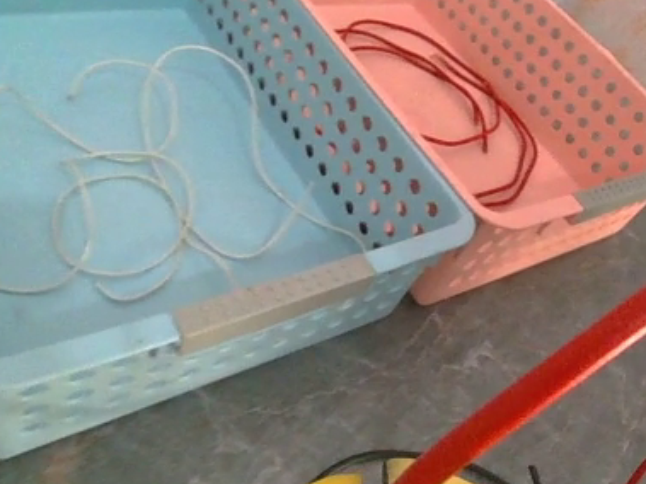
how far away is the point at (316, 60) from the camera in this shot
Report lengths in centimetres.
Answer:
36.2 cm
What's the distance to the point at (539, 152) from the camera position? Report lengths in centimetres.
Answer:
48.8 cm
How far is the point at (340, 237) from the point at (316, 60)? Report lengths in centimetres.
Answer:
9.6 cm
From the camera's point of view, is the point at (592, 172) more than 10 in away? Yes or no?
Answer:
Yes
